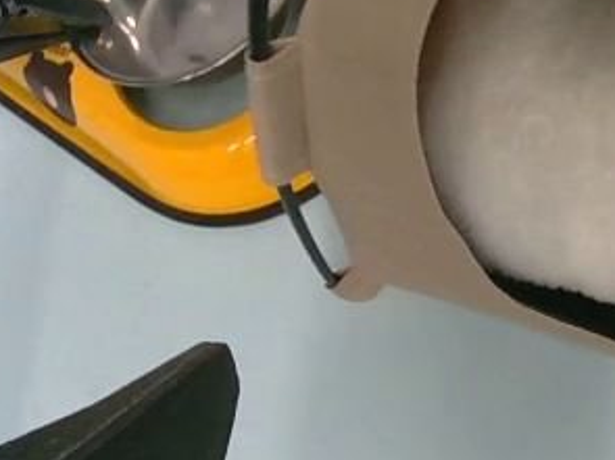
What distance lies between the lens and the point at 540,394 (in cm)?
38.4

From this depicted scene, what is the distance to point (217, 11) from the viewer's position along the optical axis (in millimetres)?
506

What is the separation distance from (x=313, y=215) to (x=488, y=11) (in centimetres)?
18.2

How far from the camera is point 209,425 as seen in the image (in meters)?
0.140

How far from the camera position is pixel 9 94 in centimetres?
59.1

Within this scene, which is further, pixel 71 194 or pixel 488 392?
pixel 71 194

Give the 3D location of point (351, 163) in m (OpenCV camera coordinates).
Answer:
(0.016, -0.024, 0.296)

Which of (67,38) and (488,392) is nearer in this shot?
(488,392)

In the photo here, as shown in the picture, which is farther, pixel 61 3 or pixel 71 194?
pixel 71 194

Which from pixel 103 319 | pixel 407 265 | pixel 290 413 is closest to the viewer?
pixel 407 265

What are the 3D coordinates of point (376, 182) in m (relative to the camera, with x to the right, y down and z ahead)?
(0.025, -0.018, 0.303)

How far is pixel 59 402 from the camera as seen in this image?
51.2cm

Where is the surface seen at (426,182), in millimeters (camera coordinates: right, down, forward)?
(42, -18, 290)

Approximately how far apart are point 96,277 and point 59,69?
0.126 metres

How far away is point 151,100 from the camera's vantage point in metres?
0.497

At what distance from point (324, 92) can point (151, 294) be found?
27.0cm

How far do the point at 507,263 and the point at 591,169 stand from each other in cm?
5.7

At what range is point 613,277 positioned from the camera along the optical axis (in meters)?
0.309

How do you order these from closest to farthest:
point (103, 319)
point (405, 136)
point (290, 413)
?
point (405, 136) < point (290, 413) < point (103, 319)

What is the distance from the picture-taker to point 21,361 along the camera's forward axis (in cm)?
53.3

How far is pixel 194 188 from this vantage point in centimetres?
48.1

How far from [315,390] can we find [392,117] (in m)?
0.214

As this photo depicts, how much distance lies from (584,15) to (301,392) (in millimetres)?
247
